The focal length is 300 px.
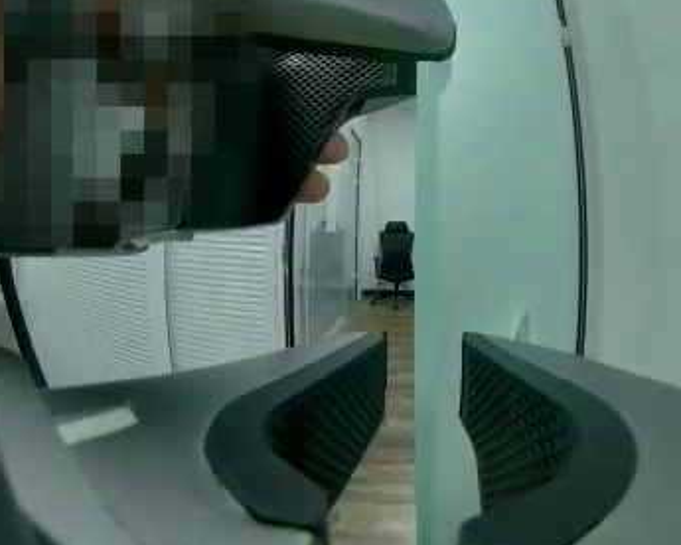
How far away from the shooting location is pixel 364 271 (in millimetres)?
4205

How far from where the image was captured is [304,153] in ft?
0.383

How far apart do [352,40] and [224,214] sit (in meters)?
0.080

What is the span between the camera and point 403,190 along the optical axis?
4155 mm

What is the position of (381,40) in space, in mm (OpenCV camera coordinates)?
(10, -80, 83)

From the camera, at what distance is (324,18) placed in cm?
7.7

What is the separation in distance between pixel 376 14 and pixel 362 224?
419.8cm

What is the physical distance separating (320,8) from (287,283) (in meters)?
0.710

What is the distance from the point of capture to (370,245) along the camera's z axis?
4.205 meters

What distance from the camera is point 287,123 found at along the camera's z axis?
0.114 metres

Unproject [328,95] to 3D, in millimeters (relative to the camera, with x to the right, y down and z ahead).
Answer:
(-8, -71, 111)

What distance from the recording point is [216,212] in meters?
0.116

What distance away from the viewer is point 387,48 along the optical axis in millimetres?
86

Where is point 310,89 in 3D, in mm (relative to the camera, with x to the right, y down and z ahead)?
(-16, -74, 111)

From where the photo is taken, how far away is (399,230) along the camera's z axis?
3959 millimetres
